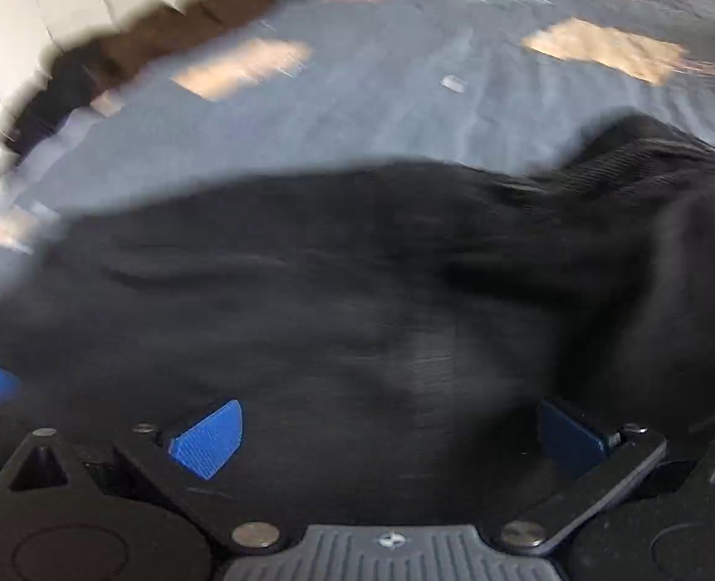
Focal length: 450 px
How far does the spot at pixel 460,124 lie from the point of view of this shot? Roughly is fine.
34 centimetres
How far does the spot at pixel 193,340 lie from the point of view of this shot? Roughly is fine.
18 centimetres
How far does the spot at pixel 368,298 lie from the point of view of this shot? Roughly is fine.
18 centimetres
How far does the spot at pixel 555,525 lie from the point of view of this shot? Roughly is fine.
6 centimetres
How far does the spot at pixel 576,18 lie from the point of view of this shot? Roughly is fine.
52 centimetres
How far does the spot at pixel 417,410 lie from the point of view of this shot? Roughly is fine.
14 centimetres
